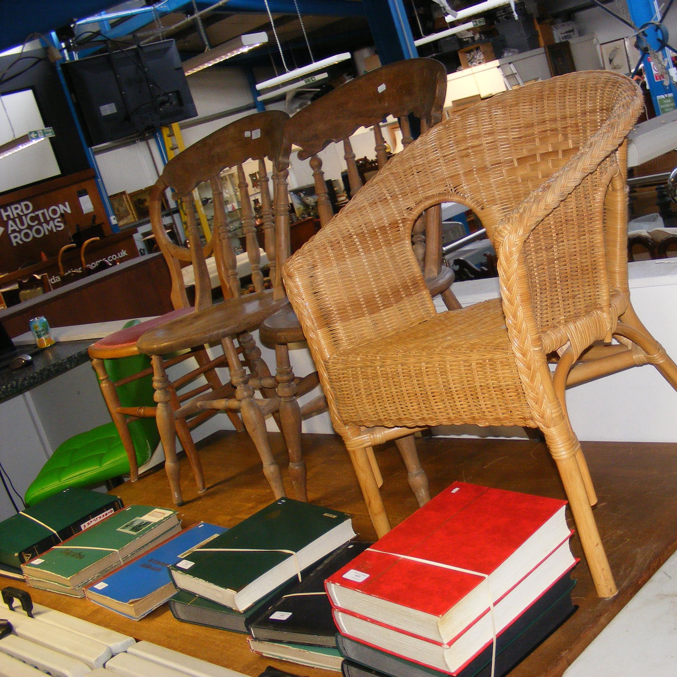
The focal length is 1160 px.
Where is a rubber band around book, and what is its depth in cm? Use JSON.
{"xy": [256, 550], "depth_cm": 165.0}
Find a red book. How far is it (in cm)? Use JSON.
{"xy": [474, 558], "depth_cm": 138.1}
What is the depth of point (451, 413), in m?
1.481
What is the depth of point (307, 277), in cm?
161.4
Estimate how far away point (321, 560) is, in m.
1.646
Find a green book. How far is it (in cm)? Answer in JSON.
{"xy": [262, 552], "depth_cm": 164.1}
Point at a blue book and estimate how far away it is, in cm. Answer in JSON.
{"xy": [148, 574], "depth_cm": 180.4}
